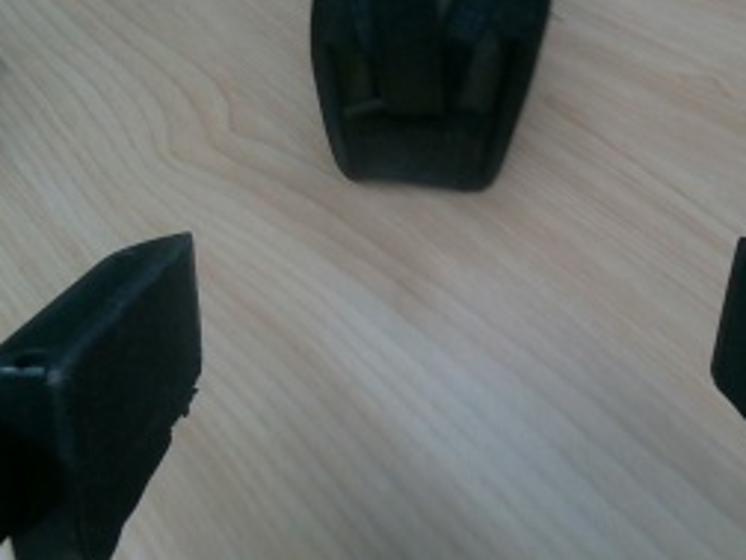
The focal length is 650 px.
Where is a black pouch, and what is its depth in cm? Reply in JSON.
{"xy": [430, 13], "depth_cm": 17.2}
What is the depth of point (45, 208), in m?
0.229
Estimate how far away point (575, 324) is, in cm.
19.1
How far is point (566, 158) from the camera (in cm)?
24.1
